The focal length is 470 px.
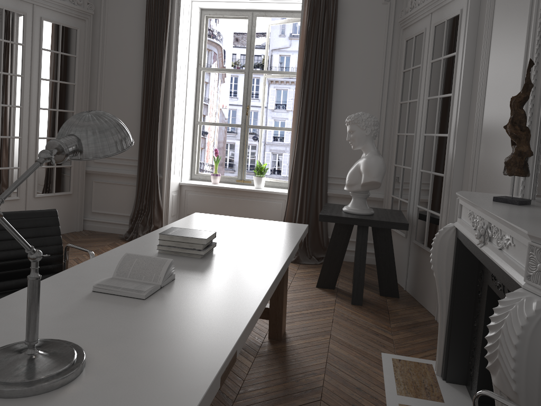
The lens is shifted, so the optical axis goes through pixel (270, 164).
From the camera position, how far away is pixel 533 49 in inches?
114

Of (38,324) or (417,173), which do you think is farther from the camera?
(417,173)

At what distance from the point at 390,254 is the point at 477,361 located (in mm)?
1701

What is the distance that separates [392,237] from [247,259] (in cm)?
290

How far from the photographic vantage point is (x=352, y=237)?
17.8 feet

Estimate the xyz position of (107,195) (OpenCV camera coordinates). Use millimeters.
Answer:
(-2085, 387, 5975)

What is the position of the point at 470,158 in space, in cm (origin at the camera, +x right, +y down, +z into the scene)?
(153, -5, 357)

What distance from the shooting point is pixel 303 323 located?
3.53 metres

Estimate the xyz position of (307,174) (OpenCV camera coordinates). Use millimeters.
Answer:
(423, 110, 5302)

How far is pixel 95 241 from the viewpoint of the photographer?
5.48 m

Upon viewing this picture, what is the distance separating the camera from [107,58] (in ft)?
19.3

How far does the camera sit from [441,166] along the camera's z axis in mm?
3936

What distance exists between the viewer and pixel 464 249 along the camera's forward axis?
2741 mm

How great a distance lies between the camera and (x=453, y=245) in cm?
282

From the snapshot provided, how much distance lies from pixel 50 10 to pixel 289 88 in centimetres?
473

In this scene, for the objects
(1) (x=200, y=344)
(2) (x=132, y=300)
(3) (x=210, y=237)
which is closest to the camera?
(1) (x=200, y=344)

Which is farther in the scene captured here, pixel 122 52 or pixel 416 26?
pixel 122 52

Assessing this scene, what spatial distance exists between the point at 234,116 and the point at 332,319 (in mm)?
6052

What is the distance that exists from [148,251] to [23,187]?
3.47 metres

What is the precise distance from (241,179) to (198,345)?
4.91m

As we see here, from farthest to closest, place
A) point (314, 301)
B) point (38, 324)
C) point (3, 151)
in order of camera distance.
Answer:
1. point (3, 151)
2. point (314, 301)
3. point (38, 324)

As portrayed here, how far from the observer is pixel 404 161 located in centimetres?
477
